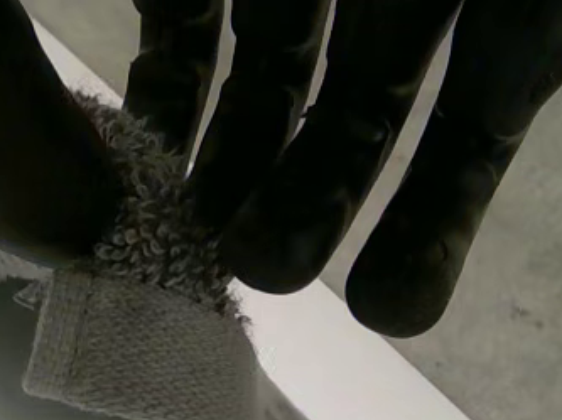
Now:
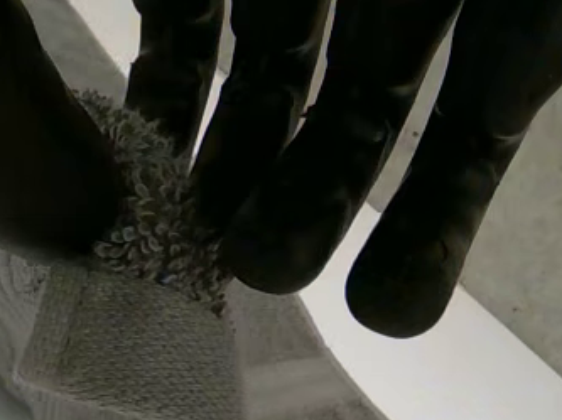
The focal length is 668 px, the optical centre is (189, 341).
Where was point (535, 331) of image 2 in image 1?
[457, 385]
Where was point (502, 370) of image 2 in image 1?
out of view
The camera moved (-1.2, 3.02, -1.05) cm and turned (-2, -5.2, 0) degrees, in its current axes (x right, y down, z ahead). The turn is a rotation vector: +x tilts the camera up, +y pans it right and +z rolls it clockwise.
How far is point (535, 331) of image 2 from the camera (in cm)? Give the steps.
Same point in image 1: (457, 385)
Lens distortion: small
With the camera's turn undone = (457, 385) rotated by (2, 5.2, 0) degrees = (530, 363)
Parallax in y = 363 - 331 = 32 px
Pixels from centre = 363 - 341 = 22 px
Depth = (focal length * move down - pixels from centre * move ahead) / parallax = (668 * 3.02 - 22 * (-1.05)) / 32 = (2017.36 - (-23.1)) / 32 = 2040.46 / 32 = 63.8 cm
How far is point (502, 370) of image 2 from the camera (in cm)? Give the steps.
Same point in image 1: out of view, so can't triangulate
Estimated depth ~ 57.0 cm
